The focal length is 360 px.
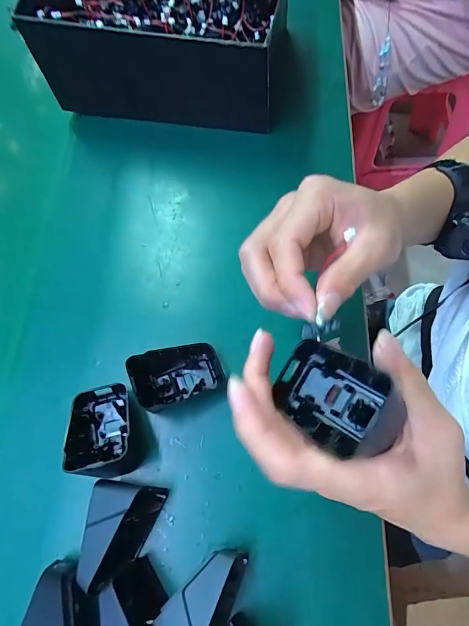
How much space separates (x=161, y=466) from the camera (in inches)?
10.87

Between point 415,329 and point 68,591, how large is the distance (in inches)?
15.41

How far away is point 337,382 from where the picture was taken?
0.632 ft

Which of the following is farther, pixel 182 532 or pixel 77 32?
pixel 77 32

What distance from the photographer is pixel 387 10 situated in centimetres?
71.6

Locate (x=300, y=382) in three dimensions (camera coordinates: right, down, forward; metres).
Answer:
(0.040, 0.042, 0.203)

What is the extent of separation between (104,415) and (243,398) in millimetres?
188

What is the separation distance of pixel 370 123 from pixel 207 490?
1001 millimetres

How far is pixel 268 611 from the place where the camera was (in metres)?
0.23

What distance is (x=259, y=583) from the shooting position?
23.7cm

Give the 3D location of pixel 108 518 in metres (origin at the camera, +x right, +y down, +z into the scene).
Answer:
(-0.080, 0.135, 0.228)

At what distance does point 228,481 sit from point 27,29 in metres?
0.45

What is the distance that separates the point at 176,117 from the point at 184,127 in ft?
0.05

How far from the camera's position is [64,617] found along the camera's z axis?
8.37 inches

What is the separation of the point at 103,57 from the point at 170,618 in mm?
467

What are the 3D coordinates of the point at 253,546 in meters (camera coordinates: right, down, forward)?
(0.015, 0.176, 0.247)

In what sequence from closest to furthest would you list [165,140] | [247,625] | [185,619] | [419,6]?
[185,619], [247,625], [165,140], [419,6]

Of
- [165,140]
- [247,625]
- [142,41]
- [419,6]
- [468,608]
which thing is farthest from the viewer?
[419,6]

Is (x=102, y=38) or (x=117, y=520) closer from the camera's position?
(x=117, y=520)

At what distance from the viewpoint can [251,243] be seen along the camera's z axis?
0.700ft

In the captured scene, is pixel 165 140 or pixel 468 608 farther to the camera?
pixel 165 140

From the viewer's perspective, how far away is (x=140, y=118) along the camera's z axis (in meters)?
0.45

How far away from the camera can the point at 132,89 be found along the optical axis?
15.98 inches
